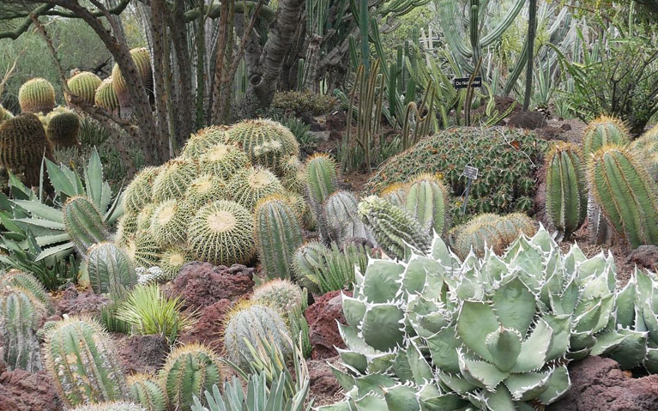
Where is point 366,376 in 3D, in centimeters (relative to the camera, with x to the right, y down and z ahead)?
(13, 60, 308)

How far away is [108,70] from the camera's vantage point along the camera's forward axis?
1678 cm

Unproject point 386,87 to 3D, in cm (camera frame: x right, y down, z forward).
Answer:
(72, -149, 1099)

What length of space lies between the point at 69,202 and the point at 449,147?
10.2 ft

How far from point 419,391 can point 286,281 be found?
7.88 ft

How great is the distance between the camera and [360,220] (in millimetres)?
5949

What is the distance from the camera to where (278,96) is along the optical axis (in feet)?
37.0

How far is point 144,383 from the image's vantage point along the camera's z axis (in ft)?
13.3

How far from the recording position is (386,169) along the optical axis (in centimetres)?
711

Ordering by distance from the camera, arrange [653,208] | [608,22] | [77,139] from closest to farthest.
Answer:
[653,208]
[77,139]
[608,22]

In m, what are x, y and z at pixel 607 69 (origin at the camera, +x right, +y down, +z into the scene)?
(2.79, -1.36, 8.97)

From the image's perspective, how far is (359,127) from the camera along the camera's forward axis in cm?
903

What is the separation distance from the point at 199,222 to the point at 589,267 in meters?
3.79

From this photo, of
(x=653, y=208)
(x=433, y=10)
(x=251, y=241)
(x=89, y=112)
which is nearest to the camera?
(x=653, y=208)

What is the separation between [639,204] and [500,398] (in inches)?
104

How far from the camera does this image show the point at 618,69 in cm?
900

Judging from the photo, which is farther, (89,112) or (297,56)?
(297,56)

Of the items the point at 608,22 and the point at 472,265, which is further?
the point at 608,22

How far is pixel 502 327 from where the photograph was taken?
2709mm

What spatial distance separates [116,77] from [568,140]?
5944mm

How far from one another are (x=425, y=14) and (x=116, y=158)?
1549cm

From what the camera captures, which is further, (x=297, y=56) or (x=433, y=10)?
(x=433, y=10)

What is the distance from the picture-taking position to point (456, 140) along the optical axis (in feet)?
22.5
